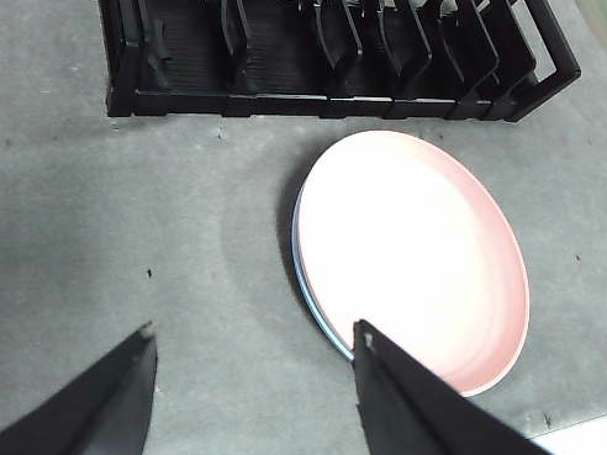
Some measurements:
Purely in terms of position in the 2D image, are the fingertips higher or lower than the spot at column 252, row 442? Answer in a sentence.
The fingertips are higher in the 2D image.

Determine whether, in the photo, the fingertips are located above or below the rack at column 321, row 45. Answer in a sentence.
The fingertips appear below the rack at column 321, row 45 in the photo.

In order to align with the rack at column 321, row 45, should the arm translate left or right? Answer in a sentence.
From the hand's current position, the rack at column 321, row 45 is to the right.

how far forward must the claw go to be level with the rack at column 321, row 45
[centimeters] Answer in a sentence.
The rack at column 321, row 45 lies ahead of the gripper tips, along the gripper axis, by 37.0 cm.

